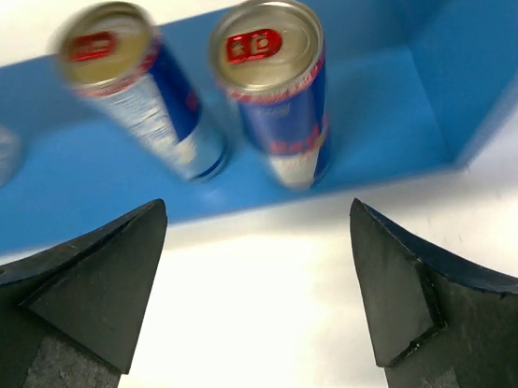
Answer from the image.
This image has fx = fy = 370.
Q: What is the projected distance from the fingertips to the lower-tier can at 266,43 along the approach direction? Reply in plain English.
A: In the pointing direction, the distance still to close between the jaws and the lower-tier can at 266,43 is 5.7 centimetres.
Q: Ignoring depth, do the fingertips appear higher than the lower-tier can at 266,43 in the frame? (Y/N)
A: N.
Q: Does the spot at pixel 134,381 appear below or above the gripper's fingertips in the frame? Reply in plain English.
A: The spot at pixel 134,381 appears below the gripper's fingertips in the frame.
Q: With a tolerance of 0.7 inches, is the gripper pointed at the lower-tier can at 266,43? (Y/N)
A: N
